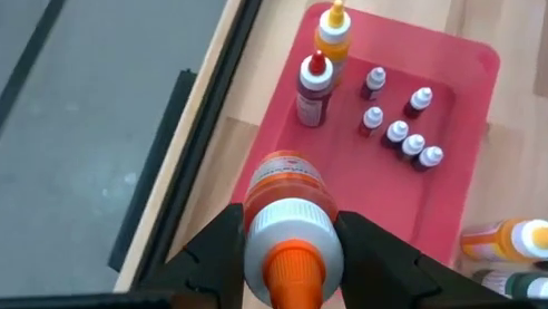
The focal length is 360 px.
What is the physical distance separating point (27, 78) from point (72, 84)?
0.207 m

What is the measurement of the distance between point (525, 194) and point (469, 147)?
3.51 inches

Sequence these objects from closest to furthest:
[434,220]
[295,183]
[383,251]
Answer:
[383,251]
[295,183]
[434,220]

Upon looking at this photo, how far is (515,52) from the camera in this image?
40.6 cm

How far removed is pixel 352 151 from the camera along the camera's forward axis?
387 millimetres

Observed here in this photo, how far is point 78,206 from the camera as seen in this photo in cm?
125.7

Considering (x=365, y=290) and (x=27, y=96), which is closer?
(x=365, y=290)

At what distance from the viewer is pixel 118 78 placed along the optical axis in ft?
4.544

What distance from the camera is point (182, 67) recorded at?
1380 millimetres

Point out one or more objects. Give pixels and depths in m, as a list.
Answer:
- yellow-capped bottle (333, 27): 0.318 m
- orange food coloring bottle (283, 206): 0.100 m

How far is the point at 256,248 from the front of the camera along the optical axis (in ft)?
0.304

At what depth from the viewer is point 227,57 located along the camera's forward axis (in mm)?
405

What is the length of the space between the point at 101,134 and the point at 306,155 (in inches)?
45.70

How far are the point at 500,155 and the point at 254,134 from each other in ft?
0.842

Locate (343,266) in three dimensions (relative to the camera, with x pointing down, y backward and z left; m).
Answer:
(0.029, -0.095, -0.018)

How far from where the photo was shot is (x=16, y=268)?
1.209m

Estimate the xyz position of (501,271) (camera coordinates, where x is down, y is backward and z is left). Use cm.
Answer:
(10.8, -33.6, -21.0)

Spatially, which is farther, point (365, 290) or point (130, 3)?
point (130, 3)
